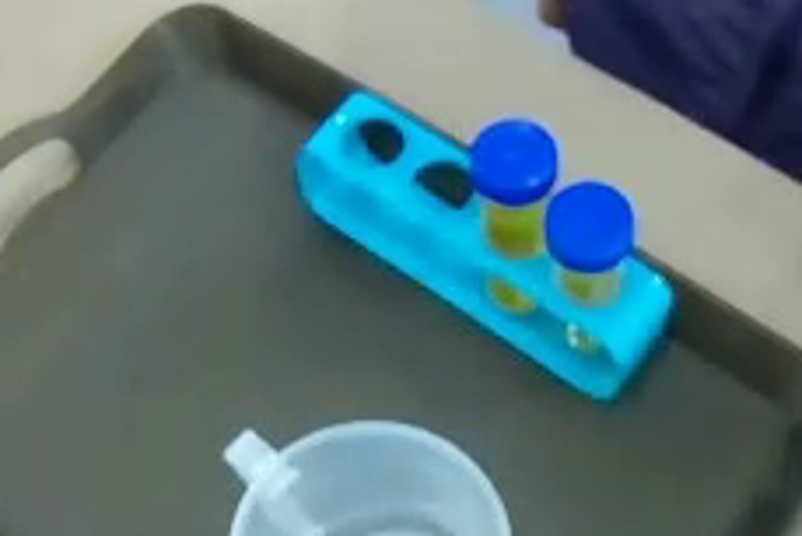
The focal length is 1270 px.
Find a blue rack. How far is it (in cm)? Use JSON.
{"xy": [379, 173], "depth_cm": 53.9}
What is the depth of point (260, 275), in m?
0.588
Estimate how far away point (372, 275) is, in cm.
58.5
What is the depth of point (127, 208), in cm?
60.5
